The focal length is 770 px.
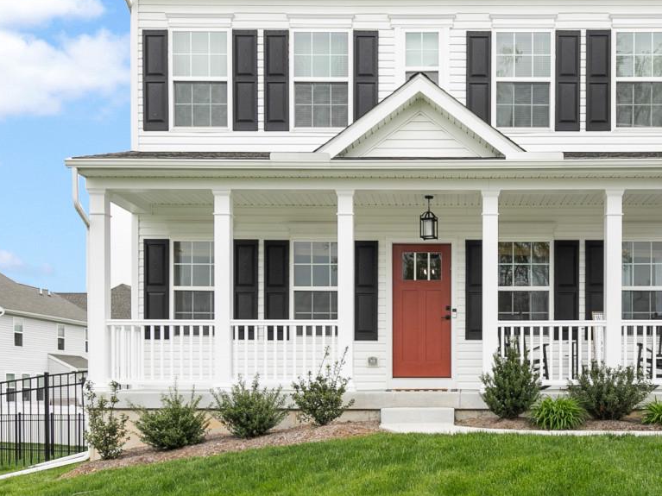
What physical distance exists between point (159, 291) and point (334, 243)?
299cm

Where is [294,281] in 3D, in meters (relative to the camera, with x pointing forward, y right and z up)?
(13.01, -0.53, -0.60)

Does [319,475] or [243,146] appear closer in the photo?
[319,475]

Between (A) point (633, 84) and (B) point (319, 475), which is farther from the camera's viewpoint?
(A) point (633, 84)

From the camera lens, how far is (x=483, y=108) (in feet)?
42.6

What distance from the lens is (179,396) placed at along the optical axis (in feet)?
36.0

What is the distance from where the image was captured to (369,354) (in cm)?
1218

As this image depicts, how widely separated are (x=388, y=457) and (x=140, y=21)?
9.47m

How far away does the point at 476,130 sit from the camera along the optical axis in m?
11.2

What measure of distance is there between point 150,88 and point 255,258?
329 centimetres

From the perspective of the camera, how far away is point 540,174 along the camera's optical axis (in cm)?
1077

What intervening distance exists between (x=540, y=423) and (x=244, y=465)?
3791 mm

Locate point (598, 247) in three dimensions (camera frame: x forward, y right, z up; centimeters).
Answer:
(1226, 441, 3)

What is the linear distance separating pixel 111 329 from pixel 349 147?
427 cm

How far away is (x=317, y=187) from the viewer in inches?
452

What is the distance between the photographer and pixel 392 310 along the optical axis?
41.2 feet

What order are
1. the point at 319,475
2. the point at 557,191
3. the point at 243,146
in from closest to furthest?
the point at 319,475, the point at 557,191, the point at 243,146

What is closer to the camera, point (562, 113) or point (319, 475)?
point (319, 475)

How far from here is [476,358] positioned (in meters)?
12.1

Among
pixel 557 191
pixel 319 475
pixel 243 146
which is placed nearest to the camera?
pixel 319 475

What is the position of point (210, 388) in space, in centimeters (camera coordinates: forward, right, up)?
(1114, -166, -203)

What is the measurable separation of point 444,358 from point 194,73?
628cm

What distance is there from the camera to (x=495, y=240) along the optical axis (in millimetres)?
10825
